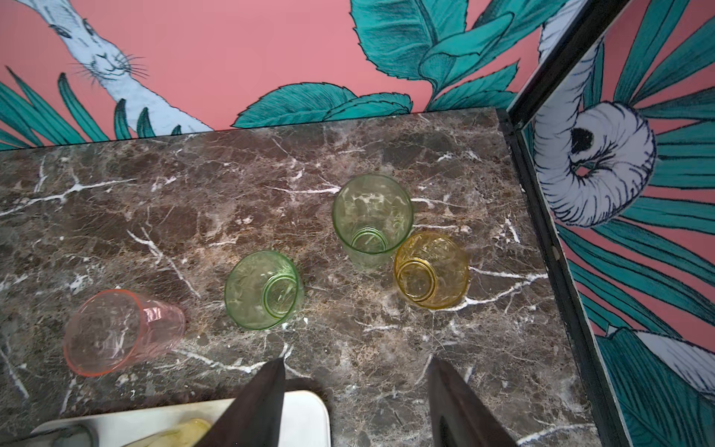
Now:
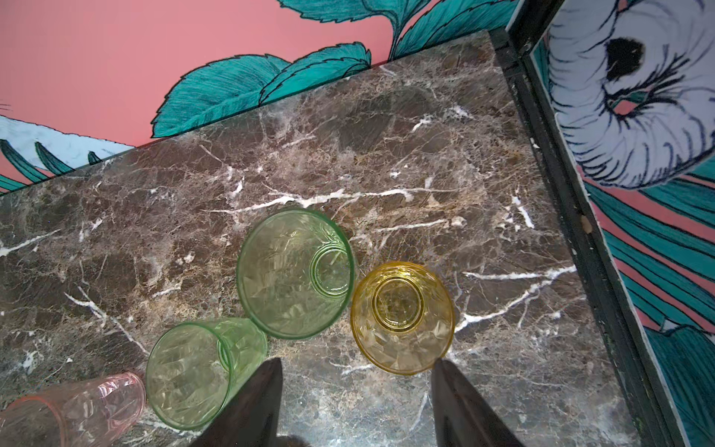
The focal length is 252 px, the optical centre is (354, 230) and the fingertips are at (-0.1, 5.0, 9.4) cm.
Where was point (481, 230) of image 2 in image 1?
[482, 238]
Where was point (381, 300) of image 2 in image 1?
[402, 277]
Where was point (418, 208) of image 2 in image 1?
[437, 214]
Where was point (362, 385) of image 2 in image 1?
[380, 342]
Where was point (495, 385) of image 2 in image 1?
[485, 355]
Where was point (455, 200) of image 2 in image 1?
[464, 214]
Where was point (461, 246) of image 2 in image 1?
[467, 247]
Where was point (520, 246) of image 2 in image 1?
[509, 253]
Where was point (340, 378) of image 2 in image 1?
[361, 334]
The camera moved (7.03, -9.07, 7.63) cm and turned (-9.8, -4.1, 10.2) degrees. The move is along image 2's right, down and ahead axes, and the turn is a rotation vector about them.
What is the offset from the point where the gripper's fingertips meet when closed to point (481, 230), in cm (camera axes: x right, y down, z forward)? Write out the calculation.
Match in image 1: (482, 238)
Lens distortion: small
With the camera's turn undone = (482, 238) rotated by (9.8, 4.1, -10.2) degrees = (503, 168)
Parallax in y = 168 - 230 = -62 px
Pixels from centre = 168 - 230 = -62 px
Depth = (focal length · move down - pixels from centre · move ahead) / parallax = (252 · (-9.07) - (-62) · 7.63) / (-62) = (-2285.64 - (-473.06)) / (-62) = -1812.58 / (-62) = 29.2 cm
Right of the camera = (x - centre x) · depth / focal length = (481 - 354) · 29.2 / 252 = 14.7 cm
Down from the camera = (y - centre y) · depth / focal length = (230 - 230) · 29.2 / 252 = 0.0 cm
Offset = (right, down, depth) - fingertips = (14.7, 0.0, 29.2) - (-0.1, 5.0, 9.4) = (14.8, -5.0, 19.8) cm
Would closing now pinch that exact spot? no
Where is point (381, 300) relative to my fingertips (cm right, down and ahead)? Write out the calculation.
Match in image 1: (402, 277)
Lens distortion: small
With the camera's turn undone = (402, 277) rotated by (9.8, 4.1, -10.2) degrees = (424, 223)
Parallax in y = 223 - 300 = -77 px
Pixels from centre = 223 - 230 = -7 px
Depth = (focal length · move down - pixels from centre · move ahead) / parallax = (252 · (-9.07) - (-7) · 7.63) / (-77) = (-2285.64 - (-53.41)) / (-77) = -2232.23 / (-77) = 29.0 cm
Right of the camera ≈ 3.2 cm
Down from the camera ≈ 7.5 cm
Offset = (right, down, depth) - fingertips = (3.2, 7.5, 29.0) - (-0.1, 5.0, 9.4) = (3.3, 2.5, 19.6) cm
Would closing now pinch that exact spot? no
